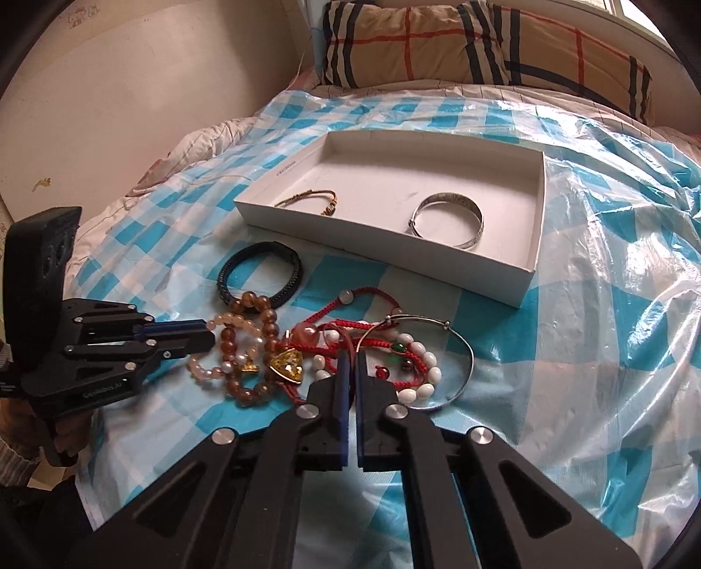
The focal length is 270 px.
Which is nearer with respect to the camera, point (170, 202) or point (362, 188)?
point (362, 188)

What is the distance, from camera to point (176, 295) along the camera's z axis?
0.716ft

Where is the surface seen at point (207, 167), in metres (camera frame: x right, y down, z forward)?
(-0.334, -0.291, 0.509)

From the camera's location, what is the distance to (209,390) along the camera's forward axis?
151 mm

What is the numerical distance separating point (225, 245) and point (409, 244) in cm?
20.2

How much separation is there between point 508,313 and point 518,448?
0.083 m

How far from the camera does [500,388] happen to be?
12.0 cm

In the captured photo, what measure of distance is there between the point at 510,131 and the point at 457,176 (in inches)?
8.77

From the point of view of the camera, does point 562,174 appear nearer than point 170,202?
Yes

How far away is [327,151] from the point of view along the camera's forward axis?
13.69 inches

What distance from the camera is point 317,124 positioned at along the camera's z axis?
523 millimetres

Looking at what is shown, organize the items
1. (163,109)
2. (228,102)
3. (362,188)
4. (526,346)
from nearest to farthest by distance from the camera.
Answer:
(526,346)
(362,188)
(163,109)
(228,102)

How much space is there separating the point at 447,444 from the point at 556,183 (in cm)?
26.5

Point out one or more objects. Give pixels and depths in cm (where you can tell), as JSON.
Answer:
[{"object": "wide silver bangle", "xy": [448, 219]}, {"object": "dark red cord bracelet", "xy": [348, 343]}, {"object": "plaid pillow", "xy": [482, 44]}, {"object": "wall", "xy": [132, 109]}, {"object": "black braided bracelet", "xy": [263, 271]}, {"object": "white box", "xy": [394, 244], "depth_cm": 17.6}]

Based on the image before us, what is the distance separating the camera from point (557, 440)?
88mm

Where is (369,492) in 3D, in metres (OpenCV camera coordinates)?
(0.008, 0.086, 0.093)

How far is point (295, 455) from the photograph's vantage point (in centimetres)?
6.0

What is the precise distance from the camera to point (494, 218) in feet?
0.654
